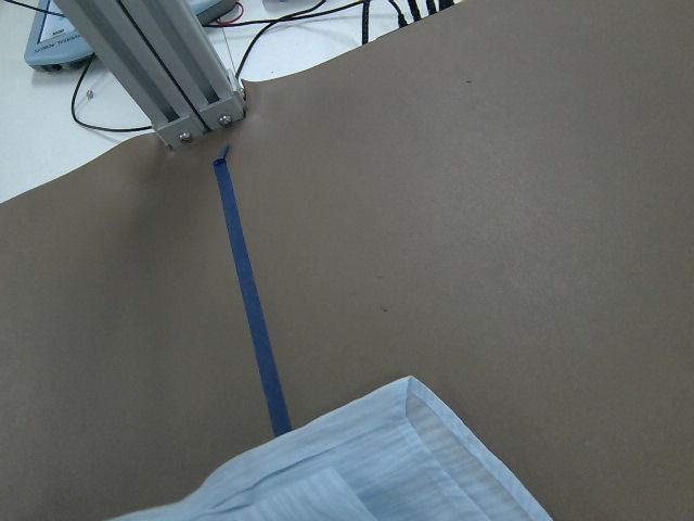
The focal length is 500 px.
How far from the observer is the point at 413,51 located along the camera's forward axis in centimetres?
37.7

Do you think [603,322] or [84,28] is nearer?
[603,322]

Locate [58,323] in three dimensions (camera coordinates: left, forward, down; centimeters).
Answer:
(19.6, 33.8, 4.4)

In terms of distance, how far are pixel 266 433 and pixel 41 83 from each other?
635 mm

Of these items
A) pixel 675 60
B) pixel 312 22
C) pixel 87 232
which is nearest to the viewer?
pixel 675 60

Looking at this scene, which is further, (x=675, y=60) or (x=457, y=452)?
(x=675, y=60)

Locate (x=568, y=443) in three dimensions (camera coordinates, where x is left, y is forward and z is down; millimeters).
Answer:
(-102, 232, 85)

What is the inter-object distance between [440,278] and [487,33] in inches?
7.90

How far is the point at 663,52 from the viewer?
1.056 ft

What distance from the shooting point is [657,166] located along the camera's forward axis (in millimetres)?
286

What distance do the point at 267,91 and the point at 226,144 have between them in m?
0.055

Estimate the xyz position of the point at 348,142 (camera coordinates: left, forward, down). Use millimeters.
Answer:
(0, 351, -81)

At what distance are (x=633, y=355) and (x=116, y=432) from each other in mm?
282

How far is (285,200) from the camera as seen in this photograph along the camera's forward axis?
34.0 cm

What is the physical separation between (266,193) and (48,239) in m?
0.175

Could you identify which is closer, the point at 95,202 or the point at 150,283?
the point at 150,283

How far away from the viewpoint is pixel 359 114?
360 mm

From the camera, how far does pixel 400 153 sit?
13.20 inches

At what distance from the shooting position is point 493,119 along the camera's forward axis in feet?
1.082

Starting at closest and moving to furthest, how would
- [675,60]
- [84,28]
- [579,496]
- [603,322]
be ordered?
[579,496]
[603,322]
[84,28]
[675,60]

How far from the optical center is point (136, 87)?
33.3cm

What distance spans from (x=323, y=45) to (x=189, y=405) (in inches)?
17.02

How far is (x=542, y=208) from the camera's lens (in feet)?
0.957
